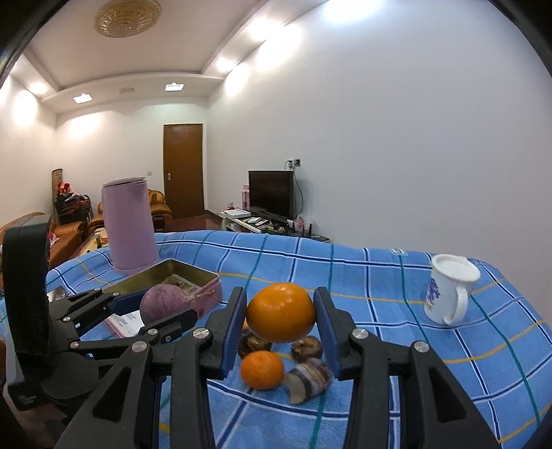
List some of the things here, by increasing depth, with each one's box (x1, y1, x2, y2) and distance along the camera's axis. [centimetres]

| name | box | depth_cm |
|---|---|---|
| taro root | [283, 357, 333, 405] | 17.3 |
| taro root | [238, 323, 272, 359] | 22.7 |
| taro root | [291, 336, 323, 363] | 23.2 |
| white mug | [424, 254, 481, 325] | 23.3 |
| pink cylindrical container | [102, 177, 159, 274] | 40.0 |
| black television | [249, 170, 295, 222] | 208.3 |
| ceiling lamp | [216, 57, 236, 73] | 255.0 |
| tv stand | [218, 211, 331, 243] | 264.4 |
| ceiling lamp | [165, 82, 184, 92] | 295.7 |
| brown leather sofa | [88, 189, 173, 235] | 311.6 |
| brown wooden door | [164, 124, 204, 218] | 385.8 |

